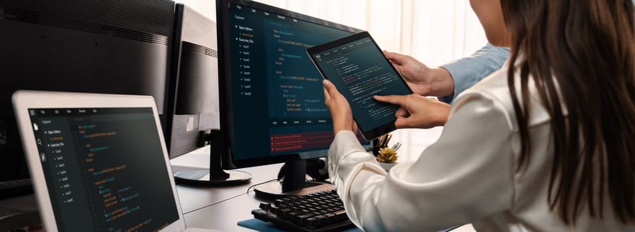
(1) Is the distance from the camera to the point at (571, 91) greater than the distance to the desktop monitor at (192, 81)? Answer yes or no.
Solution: no
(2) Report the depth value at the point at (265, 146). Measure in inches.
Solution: It's roughly 61.6 inches from the lens.
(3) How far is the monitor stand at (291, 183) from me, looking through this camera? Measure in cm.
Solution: 167.2 centimetres.
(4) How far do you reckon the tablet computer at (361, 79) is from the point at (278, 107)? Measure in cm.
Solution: Roughly 19.7 centimetres.
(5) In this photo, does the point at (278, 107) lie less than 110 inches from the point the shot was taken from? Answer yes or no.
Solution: yes
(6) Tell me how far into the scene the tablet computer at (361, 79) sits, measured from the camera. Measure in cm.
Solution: Maybe 152.8 centimetres.
